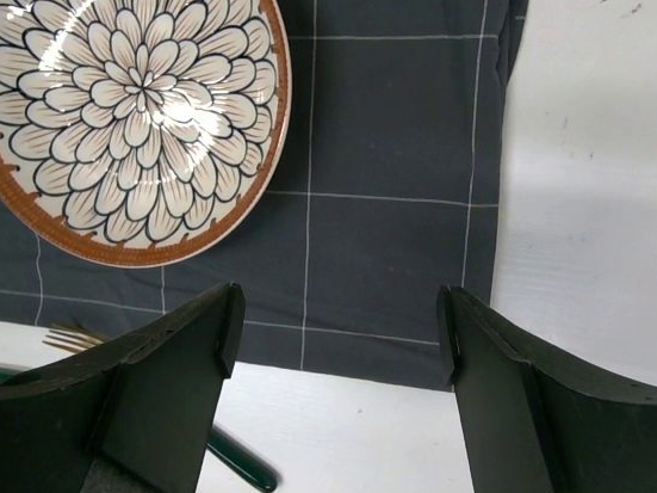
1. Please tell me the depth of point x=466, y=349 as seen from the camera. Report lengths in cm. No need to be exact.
12 centimetres, roughly.
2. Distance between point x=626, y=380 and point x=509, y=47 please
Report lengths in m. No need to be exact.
0.21 metres or so.
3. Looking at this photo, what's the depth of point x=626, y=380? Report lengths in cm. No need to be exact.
7 centimetres from the camera.
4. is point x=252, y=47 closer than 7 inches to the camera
No.
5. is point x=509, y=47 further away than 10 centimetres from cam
Yes.
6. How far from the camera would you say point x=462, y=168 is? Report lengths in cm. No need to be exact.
About 26 centimetres from the camera.
